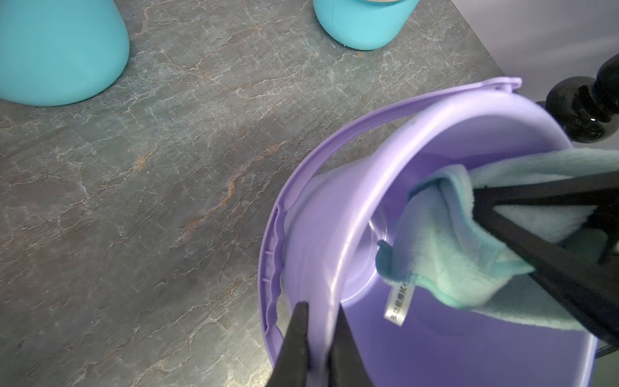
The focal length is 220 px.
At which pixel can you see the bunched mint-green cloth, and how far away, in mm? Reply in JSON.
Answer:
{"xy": [452, 255], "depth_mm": 109}

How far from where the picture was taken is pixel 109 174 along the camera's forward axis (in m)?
0.261

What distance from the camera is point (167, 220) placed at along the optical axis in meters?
0.261

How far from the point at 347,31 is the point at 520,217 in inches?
14.39

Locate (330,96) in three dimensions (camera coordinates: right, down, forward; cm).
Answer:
(3.0, -14.4, 35.7)

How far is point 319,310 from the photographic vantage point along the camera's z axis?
7.2 centimetres

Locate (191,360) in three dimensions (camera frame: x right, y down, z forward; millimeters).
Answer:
(-127, 168, 230)

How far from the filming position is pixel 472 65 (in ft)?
1.484

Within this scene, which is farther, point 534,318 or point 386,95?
point 386,95

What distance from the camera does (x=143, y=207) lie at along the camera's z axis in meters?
0.259

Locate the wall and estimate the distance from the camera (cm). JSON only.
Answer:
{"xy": [516, 32], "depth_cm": 46.6}

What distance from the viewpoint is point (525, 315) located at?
10.8cm

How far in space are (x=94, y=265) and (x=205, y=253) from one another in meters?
0.112

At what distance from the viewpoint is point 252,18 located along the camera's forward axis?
0.367 meters

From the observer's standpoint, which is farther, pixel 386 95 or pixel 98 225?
pixel 386 95

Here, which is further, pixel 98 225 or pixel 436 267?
pixel 98 225

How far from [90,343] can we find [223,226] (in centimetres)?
16.0

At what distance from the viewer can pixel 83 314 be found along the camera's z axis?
22.2 cm

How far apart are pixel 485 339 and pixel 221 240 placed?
10.55 inches
